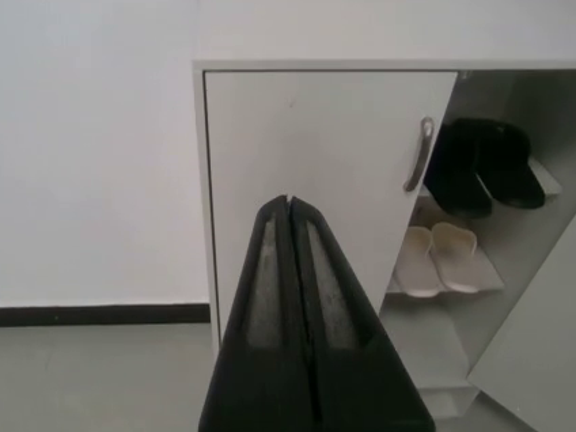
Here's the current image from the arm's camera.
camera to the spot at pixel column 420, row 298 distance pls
About 1041 millimetres.
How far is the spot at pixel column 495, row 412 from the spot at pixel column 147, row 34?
About 1054 millimetres.
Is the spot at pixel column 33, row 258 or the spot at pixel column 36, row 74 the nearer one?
The spot at pixel column 36, row 74.
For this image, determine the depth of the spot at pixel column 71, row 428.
About 898 millimetres.
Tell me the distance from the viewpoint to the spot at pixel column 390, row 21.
About 518 millimetres.
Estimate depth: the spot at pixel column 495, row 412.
About 1030 millimetres.
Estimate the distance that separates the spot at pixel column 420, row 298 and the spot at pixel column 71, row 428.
About 819 millimetres.
